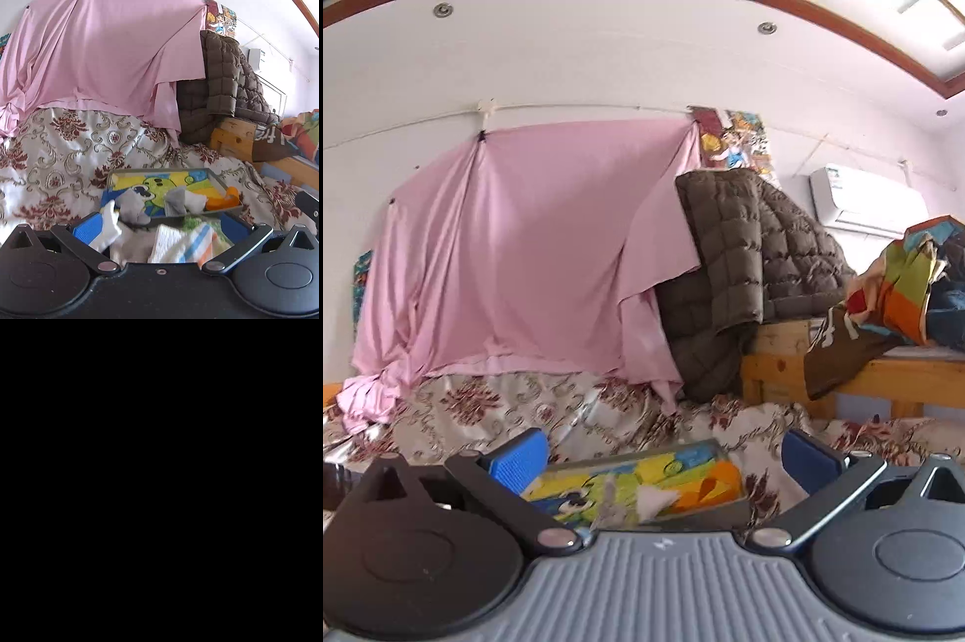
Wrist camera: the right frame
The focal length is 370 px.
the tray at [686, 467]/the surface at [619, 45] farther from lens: surface at [619, 45]
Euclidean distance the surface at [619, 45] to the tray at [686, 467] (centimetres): 188.8
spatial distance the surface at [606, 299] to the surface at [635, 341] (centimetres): 33.3
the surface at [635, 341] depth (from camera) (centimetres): 95.6
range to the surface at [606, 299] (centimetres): 124.6
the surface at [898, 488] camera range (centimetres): 6.7
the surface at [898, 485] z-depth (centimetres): 6.7
